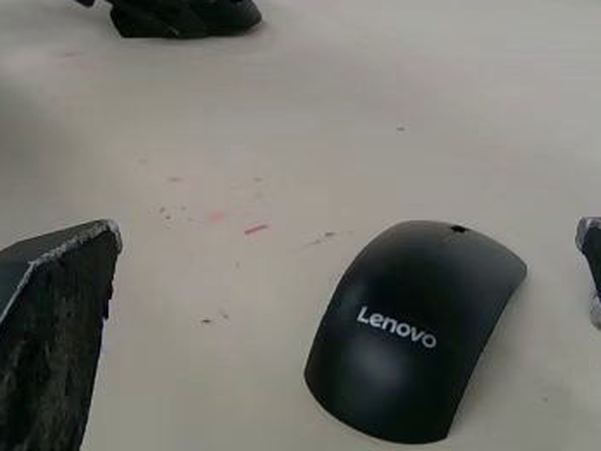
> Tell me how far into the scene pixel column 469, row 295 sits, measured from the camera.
9.0 in
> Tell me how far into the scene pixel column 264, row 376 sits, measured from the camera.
8.9 in
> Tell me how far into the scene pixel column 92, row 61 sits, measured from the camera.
16.9 in
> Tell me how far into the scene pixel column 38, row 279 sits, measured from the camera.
2.9 in
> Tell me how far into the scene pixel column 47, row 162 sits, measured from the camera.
12.8 in
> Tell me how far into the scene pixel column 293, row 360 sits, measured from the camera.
9.2 in
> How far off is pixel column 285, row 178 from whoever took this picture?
12.9 in
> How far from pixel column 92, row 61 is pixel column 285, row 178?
7.1 in
